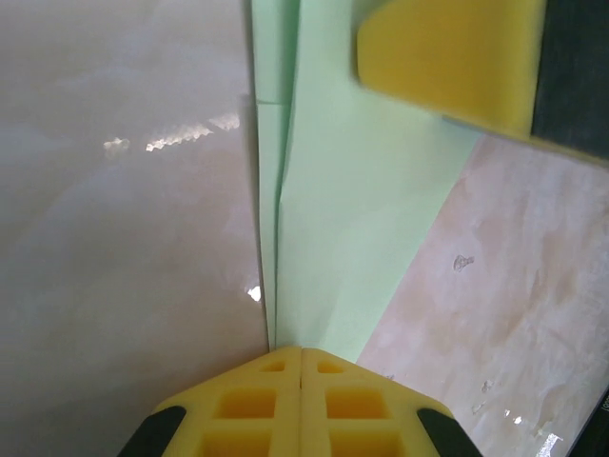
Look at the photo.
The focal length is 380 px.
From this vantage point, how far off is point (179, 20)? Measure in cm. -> Roughly 6.6 cm from the viewpoint.
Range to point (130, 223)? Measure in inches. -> It's 2.6 in away.
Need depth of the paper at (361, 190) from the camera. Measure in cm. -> About 9.9 cm.
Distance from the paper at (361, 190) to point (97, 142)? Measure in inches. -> That's roughly 2.5 in.
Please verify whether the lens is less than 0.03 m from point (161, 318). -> no
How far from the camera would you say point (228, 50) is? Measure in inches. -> Roughly 2.8 in.
